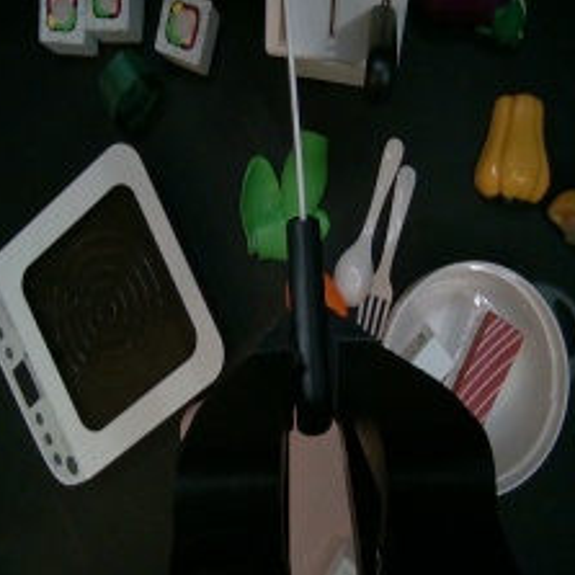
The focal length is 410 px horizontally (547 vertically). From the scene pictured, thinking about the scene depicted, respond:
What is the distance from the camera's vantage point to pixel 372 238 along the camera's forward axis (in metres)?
0.32

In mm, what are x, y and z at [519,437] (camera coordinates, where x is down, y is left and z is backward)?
(78, -162, -279)

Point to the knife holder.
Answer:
[333, 19]

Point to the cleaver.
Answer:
[302,228]

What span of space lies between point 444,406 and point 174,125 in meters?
0.31

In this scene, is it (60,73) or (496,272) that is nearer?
(496,272)

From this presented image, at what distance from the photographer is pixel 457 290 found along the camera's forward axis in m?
0.30

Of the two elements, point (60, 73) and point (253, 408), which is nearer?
point (253, 408)

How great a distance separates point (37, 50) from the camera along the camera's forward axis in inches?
13.81

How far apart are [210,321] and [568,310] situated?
25.1 centimetres

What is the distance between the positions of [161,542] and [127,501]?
0.134 feet

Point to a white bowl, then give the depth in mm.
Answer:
(535, 382), 278 mm

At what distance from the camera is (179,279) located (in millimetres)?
312

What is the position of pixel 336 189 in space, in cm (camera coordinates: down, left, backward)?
(-5.9, -3.9, -32.3)

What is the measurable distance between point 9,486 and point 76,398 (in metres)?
0.12

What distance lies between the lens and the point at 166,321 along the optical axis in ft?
1.04

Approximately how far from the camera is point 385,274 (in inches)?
12.46

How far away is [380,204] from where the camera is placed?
316mm

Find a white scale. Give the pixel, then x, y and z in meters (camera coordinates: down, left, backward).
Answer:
(94, 305), at (0.011, 0.155, -0.324)

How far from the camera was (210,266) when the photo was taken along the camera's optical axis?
1.117 ft

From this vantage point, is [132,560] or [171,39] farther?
[132,560]
